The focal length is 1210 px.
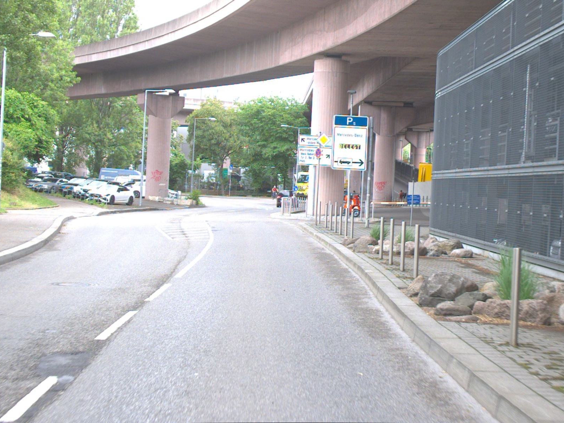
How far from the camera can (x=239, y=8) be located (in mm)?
71413

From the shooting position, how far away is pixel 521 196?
87.4ft

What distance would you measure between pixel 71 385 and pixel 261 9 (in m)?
60.7

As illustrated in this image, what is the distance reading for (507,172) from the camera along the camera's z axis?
1116 inches

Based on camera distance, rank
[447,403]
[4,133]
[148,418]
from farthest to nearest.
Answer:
1. [4,133]
2. [447,403]
3. [148,418]

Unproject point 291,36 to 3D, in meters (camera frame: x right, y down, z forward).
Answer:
(0.61, -10.86, 75.27)

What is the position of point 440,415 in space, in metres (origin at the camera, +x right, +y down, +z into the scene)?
(1.12, 1.43, 8.54)

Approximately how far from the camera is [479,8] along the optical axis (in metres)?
47.2

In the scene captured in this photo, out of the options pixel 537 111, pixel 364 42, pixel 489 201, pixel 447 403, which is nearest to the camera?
pixel 447 403

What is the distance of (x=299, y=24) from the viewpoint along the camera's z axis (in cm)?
7349

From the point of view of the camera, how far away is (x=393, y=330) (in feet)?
45.2

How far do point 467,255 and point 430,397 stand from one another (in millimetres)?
19233

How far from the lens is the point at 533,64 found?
85.4ft

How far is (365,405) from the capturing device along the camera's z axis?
8.90 m

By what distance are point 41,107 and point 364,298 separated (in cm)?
5635

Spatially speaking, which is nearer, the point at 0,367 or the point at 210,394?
the point at 210,394

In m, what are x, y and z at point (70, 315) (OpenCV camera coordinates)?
(-2.57, 1.26, 14.69)

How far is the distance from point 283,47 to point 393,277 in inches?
2291

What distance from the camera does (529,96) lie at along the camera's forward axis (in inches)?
1033

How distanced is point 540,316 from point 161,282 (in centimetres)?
818

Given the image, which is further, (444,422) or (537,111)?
(537,111)

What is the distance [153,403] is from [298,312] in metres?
6.79
